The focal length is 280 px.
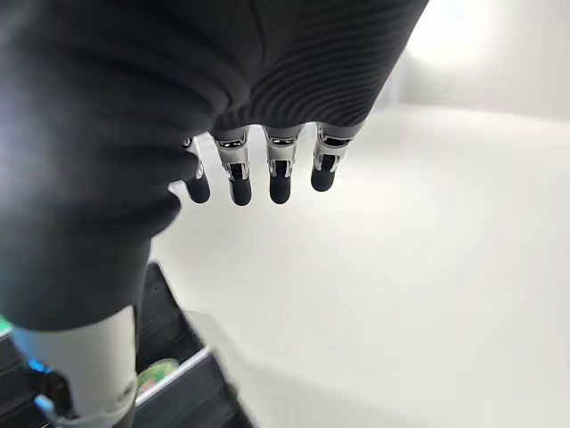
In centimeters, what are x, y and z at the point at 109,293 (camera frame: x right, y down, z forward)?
(-3.6, 1.5, 6.3)

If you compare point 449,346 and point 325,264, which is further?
point 325,264

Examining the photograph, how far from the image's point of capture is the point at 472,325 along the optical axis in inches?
22.69

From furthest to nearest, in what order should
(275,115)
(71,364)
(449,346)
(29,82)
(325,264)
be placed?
(325,264)
(449,346)
(275,115)
(71,364)
(29,82)

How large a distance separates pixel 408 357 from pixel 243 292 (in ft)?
1.320

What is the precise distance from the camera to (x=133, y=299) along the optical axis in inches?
2.67

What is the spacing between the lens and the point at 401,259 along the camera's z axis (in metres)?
0.738

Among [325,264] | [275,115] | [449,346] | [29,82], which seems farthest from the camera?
[325,264]

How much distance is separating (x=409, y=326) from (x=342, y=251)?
10.29 inches

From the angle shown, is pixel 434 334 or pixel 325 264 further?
pixel 325 264

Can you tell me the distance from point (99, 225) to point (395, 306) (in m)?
0.688

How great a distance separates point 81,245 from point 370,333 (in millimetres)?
645

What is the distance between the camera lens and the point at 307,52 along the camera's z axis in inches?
2.68

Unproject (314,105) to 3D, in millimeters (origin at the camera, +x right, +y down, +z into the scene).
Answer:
(13, -37, 86)

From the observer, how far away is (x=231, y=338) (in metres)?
0.650

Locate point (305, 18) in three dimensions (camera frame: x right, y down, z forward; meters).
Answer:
(0.007, -0.044, 0.060)

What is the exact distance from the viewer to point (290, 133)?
0.134m

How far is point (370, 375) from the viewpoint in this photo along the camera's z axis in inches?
21.51

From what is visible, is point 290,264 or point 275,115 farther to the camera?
point 290,264

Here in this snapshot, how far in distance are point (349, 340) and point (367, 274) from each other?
187 millimetres

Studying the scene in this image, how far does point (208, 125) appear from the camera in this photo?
62mm

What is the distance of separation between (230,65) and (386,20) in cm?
3.8

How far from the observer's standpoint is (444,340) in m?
0.567
